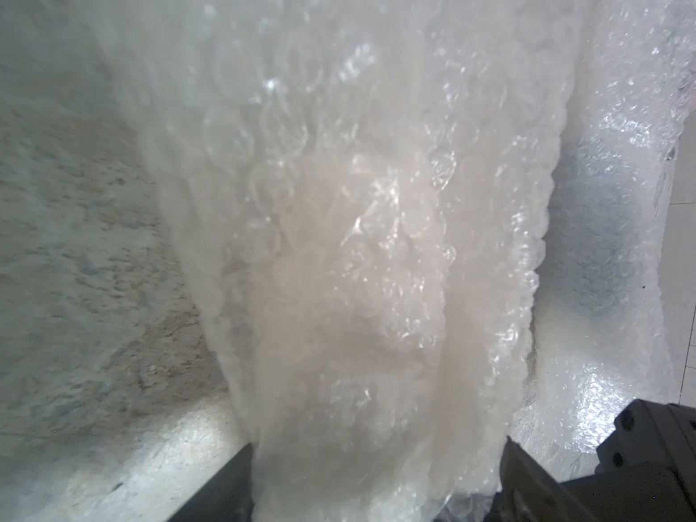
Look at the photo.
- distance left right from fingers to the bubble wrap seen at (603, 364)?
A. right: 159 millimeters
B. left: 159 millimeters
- A
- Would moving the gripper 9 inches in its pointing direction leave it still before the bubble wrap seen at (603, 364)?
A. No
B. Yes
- A
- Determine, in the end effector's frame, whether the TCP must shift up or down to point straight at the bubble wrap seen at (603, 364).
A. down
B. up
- A
